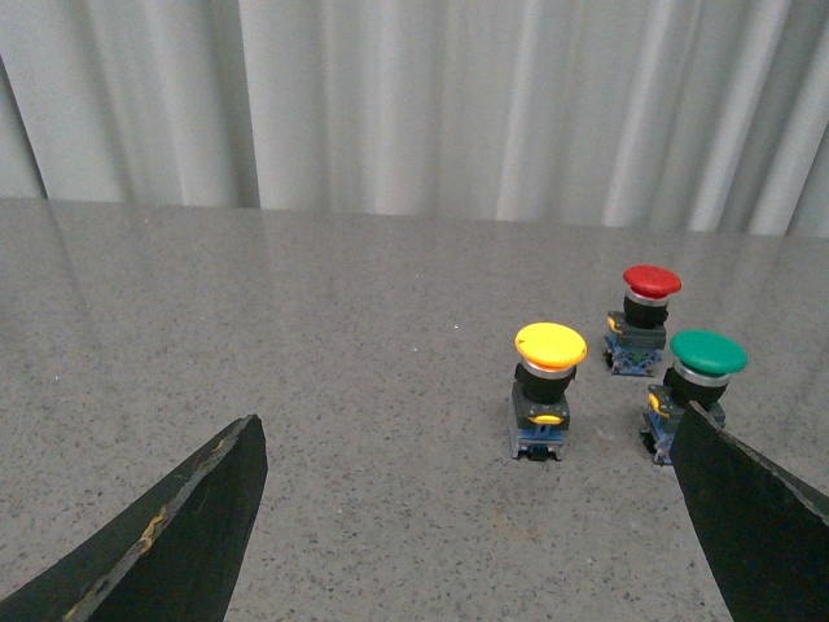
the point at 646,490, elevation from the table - 0.0 centimetres
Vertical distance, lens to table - 22.2 centimetres
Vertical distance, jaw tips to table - 15.3 centimetres
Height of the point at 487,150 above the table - 8.9 centimetres
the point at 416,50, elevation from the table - 20.0 centimetres
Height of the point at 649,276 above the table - 7.5 centimetres
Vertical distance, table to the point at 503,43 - 21.0 centimetres
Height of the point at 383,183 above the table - 4.5 centimetres
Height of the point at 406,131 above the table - 10.9 centimetres
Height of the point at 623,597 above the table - 0.0 centimetres
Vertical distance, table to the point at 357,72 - 17.3 centimetres
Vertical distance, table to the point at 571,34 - 22.2 centimetres
